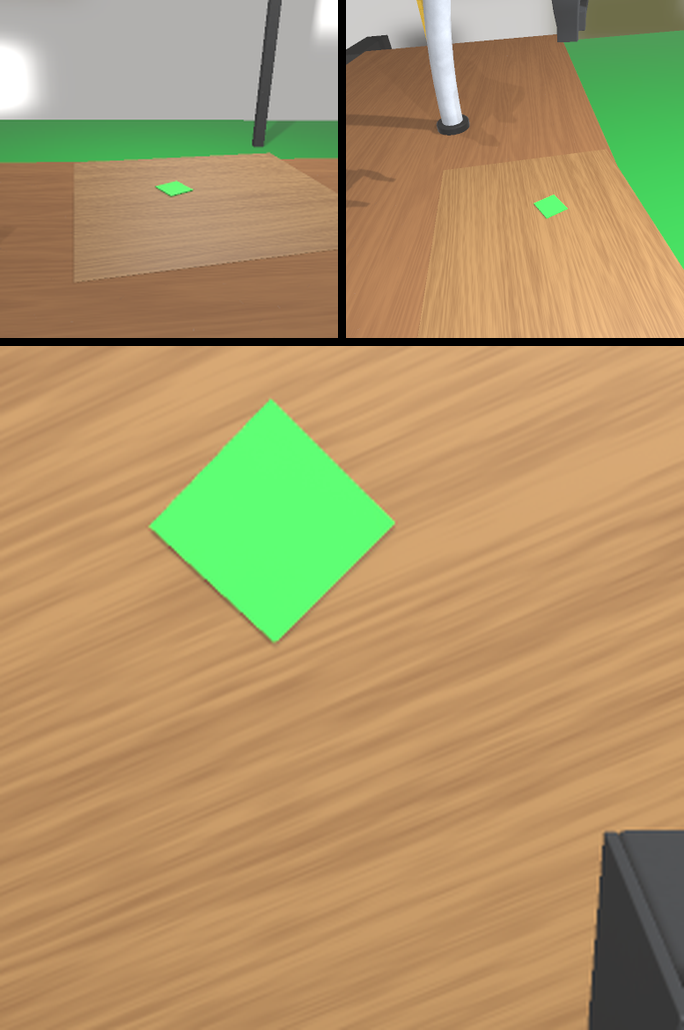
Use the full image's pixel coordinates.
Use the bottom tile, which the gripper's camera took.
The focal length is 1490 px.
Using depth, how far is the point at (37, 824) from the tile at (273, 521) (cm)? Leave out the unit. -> 11
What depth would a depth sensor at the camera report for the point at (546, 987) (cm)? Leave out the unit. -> 44
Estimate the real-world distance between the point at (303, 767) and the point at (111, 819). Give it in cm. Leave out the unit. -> 6
